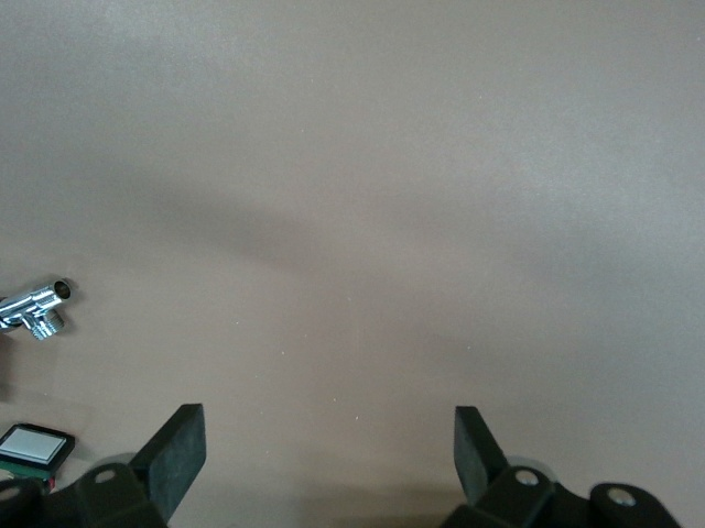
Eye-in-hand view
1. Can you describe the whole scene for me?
The view looks onto a mostly bare, smooth greyish-beige surface with soft shadows and a few tiny specks. A shiny chrome fitting sits at the left edge, with a dark-framed item with a pale top below it. Two black gripper fingers reach in from the bottom.
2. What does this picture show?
It shows a gripper's open black fingers over a nearly empty greyish surface, with a couple of small items at the left edge.
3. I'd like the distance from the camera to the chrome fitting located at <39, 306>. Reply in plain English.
It's about 303 millimetres away.
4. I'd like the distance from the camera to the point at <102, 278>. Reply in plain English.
I'd say 315 millimetres.
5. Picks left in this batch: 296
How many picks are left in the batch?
There are 296 picks left.
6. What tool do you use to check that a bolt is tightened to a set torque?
A torque wrench.
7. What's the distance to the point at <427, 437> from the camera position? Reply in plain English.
Somewhere near 366 millimetres.
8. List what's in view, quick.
A chrome fitting, a dark-framed item with a pale top, and two black gripper fingers over a plain surface.
